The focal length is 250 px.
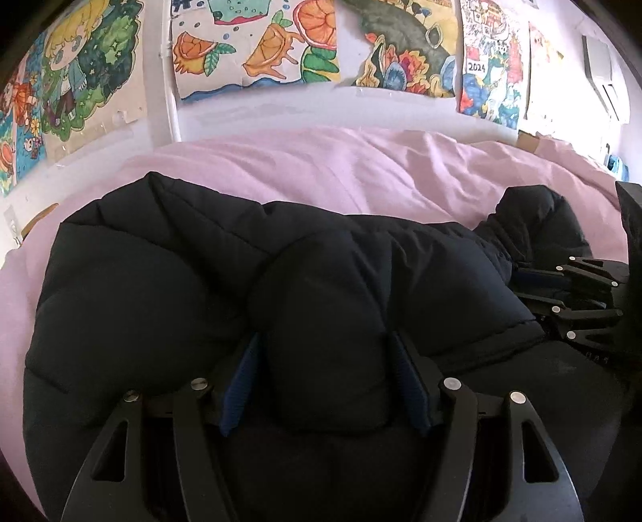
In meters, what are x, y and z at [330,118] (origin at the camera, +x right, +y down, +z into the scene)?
(0.018, -0.254, 0.355)

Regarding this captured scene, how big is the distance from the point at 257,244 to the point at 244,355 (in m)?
0.051

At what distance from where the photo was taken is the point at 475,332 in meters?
0.097

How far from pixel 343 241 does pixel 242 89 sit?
33.7 cm

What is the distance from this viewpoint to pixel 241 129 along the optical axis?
12.93 inches

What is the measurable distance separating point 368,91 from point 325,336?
1.382ft

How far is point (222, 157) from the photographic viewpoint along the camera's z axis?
0.589ft

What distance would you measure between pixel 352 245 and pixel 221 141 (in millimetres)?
196

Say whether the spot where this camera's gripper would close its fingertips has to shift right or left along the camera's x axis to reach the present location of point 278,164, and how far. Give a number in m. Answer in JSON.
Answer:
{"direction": "left", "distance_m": 0.034}

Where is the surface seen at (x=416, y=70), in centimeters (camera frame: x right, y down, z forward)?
(18.1, -37.4, 31.7)

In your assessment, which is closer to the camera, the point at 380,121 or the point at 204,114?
the point at 204,114

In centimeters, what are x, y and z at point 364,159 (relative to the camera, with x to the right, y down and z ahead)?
(4.5, -11.0, 22.4)

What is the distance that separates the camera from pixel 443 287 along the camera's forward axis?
4.32 inches

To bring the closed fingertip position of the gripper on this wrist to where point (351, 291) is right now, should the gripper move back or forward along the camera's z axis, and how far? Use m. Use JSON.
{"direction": "back", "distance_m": 0.028}

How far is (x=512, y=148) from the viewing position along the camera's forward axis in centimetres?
32.2

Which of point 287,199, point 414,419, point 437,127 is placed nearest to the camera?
point 414,419

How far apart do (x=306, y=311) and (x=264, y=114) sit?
35.5 cm

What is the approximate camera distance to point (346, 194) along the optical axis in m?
0.185

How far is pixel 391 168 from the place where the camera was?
0.230 meters

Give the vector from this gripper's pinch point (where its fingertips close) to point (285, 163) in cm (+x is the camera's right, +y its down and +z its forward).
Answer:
(-2.9, -12.2, 5.7)

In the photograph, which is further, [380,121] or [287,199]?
[380,121]

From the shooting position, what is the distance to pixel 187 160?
17.0cm

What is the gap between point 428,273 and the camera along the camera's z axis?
0.374 ft

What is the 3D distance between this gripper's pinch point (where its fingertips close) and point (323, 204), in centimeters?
9.3

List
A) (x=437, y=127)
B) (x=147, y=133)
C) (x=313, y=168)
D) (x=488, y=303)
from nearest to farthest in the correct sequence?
(x=488, y=303), (x=313, y=168), (x=147, y=133), (x=437, y=127)

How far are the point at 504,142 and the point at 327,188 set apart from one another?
24.39 inches

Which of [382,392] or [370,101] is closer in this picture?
[382,392]
